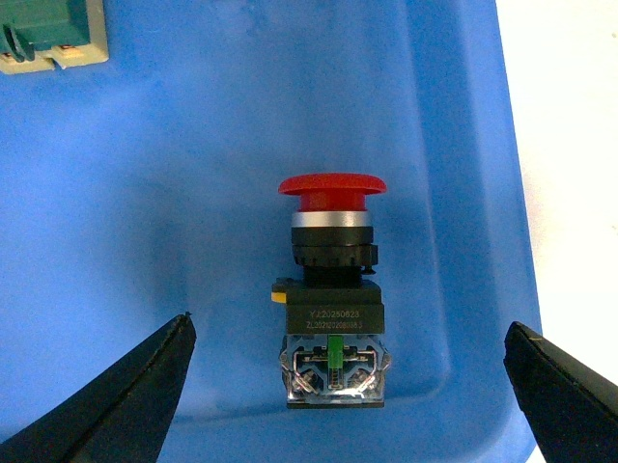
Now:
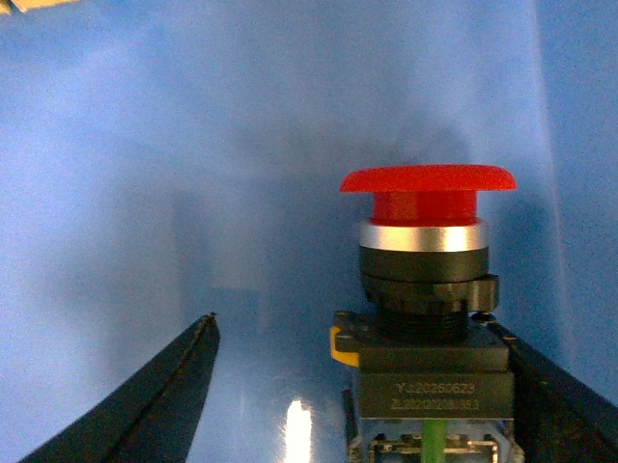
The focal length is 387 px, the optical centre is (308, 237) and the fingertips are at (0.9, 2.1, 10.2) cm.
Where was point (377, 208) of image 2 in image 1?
[302, 202]
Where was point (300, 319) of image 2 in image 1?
[253, 285]
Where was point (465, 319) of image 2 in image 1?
[358, 273]
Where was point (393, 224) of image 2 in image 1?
[312, 210]
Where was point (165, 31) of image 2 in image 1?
[164, 83]
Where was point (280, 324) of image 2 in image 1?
[239, 287]
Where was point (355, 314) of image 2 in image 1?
[291, 279]
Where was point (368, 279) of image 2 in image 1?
[295, 248]
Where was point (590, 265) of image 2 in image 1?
[450, 255]
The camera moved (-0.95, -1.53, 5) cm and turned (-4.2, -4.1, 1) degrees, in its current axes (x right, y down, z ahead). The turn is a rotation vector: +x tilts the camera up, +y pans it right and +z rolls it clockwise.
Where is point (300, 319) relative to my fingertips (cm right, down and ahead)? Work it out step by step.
In image 1: (253, 285)
Lens distortion: small
With the camera's turn undone = (253, 285) rotated by (4.2, 4.1, -1) degrees = (282, 257)
Shift in y = 257 - 319 = -62 px
Pixels from centre = 257 - 237 = 20 px
Depth = (focal length * move down - pixels from centre * move ahead) / shift = (387 * (-1.53) - 20 * 5) / (-62) = (-592.11 - 100) / (-62) = -692.11 / (-62) = 11.2 cm
Right of the camera = (x - centre x) * depth / focal length = (300 - 308) * 11.2 / 387 = -0.2 cm
Down from the camera = (y - centre y) * depth / focal length = (319 - 237) * 11.2 / 387 = 2.4 cm
Offset = (right, down, depth) - fingertips = (-0.2, 2.4, 11.2) - (0.9, 2.1, 10.2) = (-1.1, 0.3, 1.0) cm
Between the fingers? maybe
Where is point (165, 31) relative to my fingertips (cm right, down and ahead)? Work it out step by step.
In image 1: (164, 83)
Lens distortion: small
With the camera's turn undone = (164, 83) rotated by (4.2, 4.1, -1) degrees = (188, 56)
Shift in y = 56 - 31 = 25 px
Pixels from centre = 56 - 237 = -181 px
Depth = (focal length * move down - pixels from centre * move ahead) / shift = (387 * (-1.53) - (-181) * 5) / 25 = (-592.11 - (-905)) / 25 = 312.89 / 25 = 12.5 cm
Right of the camera = (x - centre x) * depth / focal length = (165 - 308) * 12.5 / 387 = -4.6 cm
Down from the camera = (y - centre y) * depth / focal length = (31 - 237) * 12.5 / 387 = -6.7 cm
Offset = (right, down, depth) - fingertips = (-4.6, -6.7, 12.5) - (0.9, 2.1, 10.2) = (-5.5, -8.8, 2.3) cm
Between the fingers? no
